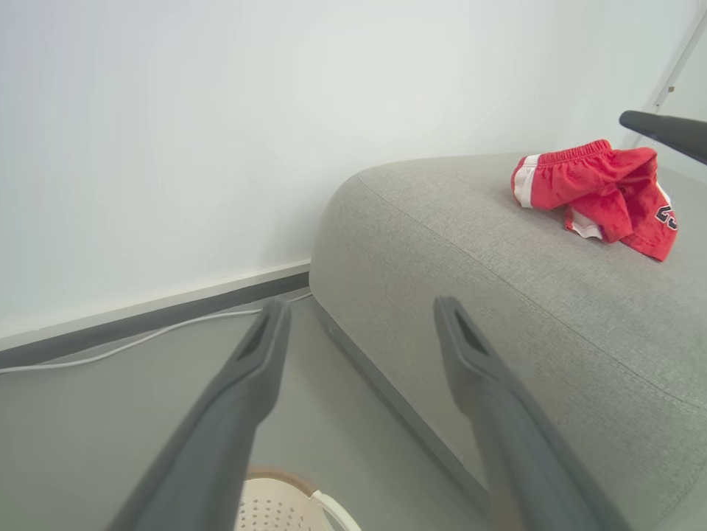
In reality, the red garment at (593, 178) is 10cm wide.
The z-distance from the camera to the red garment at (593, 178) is 40cm.
